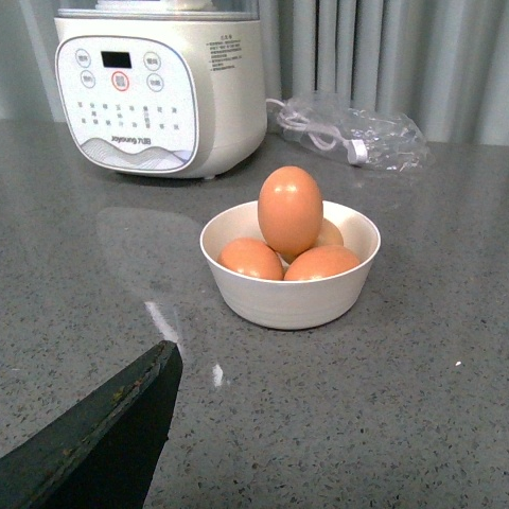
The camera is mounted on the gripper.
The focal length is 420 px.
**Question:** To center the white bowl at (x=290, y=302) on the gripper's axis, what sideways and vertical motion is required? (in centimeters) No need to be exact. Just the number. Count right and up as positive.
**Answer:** [-2, -8]

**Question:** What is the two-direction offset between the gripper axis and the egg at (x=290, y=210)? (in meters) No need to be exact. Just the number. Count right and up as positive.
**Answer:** [-0.02, -0.04]

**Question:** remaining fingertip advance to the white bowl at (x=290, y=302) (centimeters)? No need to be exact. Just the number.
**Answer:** 13

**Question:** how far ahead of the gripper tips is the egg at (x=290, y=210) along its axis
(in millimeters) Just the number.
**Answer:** 168

